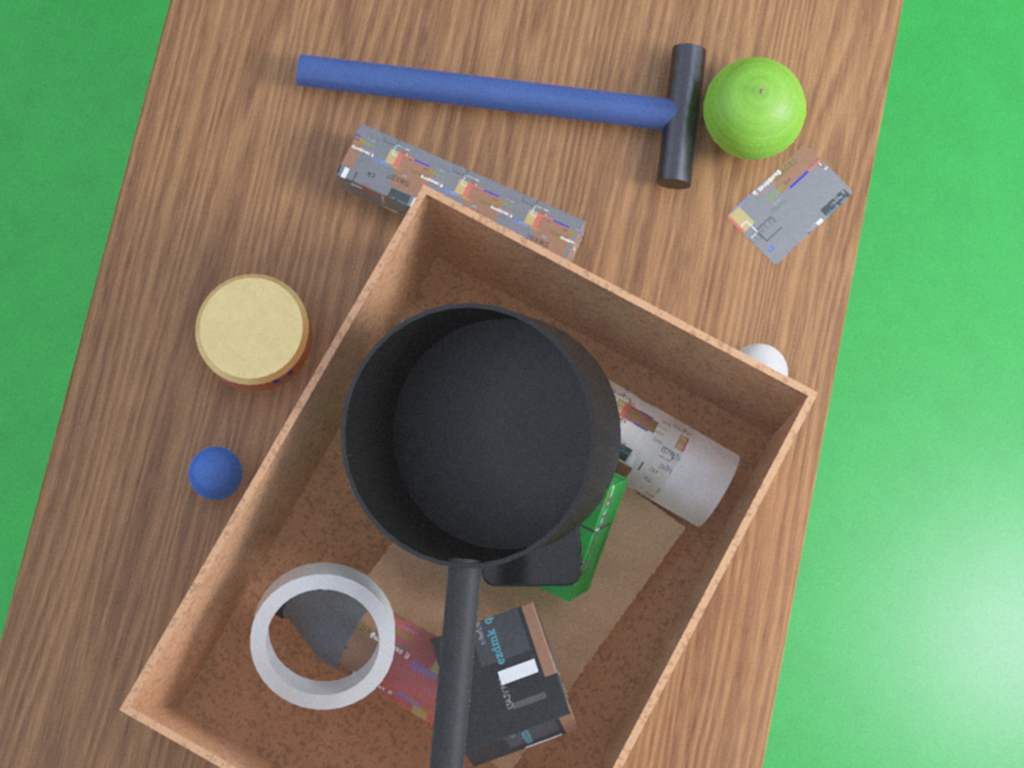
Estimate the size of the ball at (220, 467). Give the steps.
True span ≈ 3.9 cm
Edges: (197, 492), (234, 454)
Apparent span = sqrt((234 - 197)^2 + (492 - 454)^2) = 53 px
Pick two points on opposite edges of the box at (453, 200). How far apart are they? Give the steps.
True span ≈ 18.9 cm
Edges: (346, 153), (574, 253)
Apparent span = sqrt((574 - 346)^2 + (253 - 153)^2) = 249 px
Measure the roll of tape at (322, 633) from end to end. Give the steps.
True span ≈ 10.0 cm
Edges: (322, 563), (322, 708)
Apparent span = 708 - 563 = 145 px
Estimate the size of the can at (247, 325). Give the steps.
True span ≈ 8.8 cm
Edges: (213, 291), (295, 373)
Apparent span = sqrt((295 - 213)^2 + (373 - 291)^2) = 116 px
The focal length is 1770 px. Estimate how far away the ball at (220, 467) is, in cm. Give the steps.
Depth = focal length * true span / apparent span = 1770 * 3.9 / 53 = 130.2 cm
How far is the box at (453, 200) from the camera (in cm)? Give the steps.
Depth = focal length * true span / apparent span = 1770 * 18.9 / 249 = 134.3 cm
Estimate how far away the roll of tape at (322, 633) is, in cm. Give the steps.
Depth = focal length * true span / apparent span = 1770 * 10.0 / 145 = 122.1 cm
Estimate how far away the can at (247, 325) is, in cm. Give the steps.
Depth = focal length * true span / apparent span = 1770 * 8.8 / 116 = 134.3 cm
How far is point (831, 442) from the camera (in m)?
2.219
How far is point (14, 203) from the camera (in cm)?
228.1
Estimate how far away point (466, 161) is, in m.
1.383
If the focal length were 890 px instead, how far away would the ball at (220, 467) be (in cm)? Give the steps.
Depth = focal length * true span / apparent span = 890 * 3.9 / 53 = 65.5 cm
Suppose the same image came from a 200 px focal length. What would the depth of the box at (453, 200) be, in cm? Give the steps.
Depth = focal length * true span / apparent span = 200 * 18.9 / 249 = 15.2 cm
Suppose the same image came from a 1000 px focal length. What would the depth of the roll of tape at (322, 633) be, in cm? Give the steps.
Depth = focal length * true span / apparent span = 1000 * 10.0 / 145 = 69.0 cm
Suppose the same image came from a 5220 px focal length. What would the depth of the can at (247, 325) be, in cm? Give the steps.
Depth = focal length * true span / apparent span = 5220 * 8.8 / 116 = 396.0 cm
